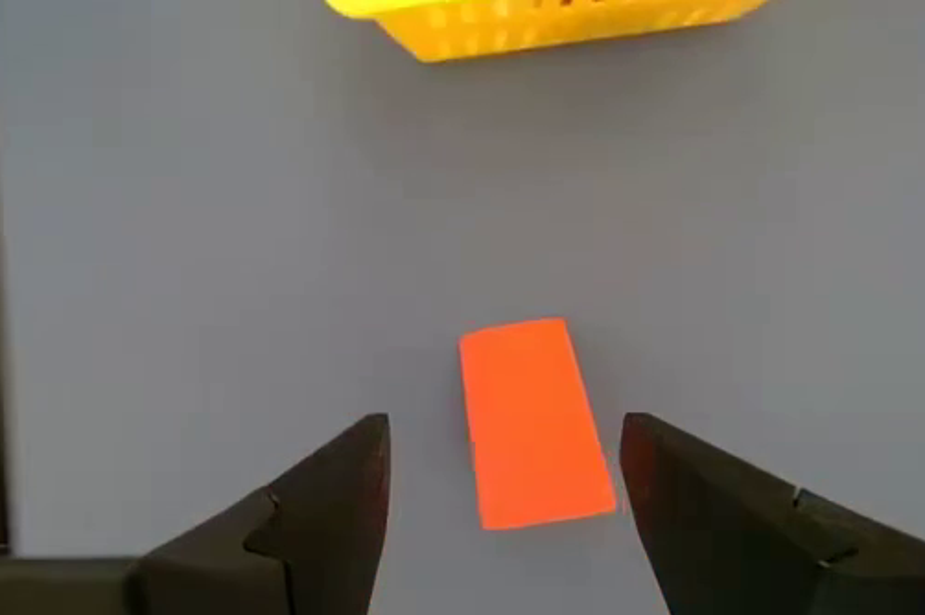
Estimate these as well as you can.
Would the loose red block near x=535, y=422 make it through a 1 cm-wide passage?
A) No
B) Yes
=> A
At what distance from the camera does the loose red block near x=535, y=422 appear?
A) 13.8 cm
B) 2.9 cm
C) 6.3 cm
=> A
